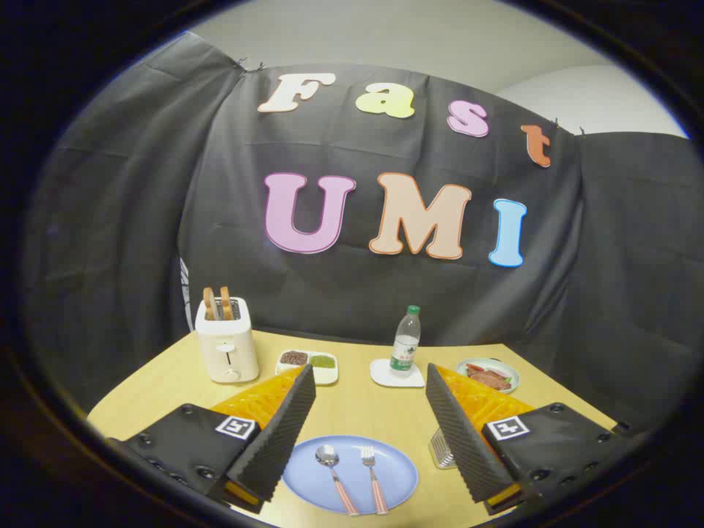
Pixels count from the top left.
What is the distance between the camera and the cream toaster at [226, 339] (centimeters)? 40.5 cm
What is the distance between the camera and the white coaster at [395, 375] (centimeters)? 55.3 cm
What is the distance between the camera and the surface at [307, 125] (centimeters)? 73.1 cm
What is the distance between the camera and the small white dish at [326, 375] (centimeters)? 51.8 cm
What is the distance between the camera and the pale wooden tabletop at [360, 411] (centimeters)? 40.9 cm
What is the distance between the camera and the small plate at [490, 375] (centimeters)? 50.8 cm
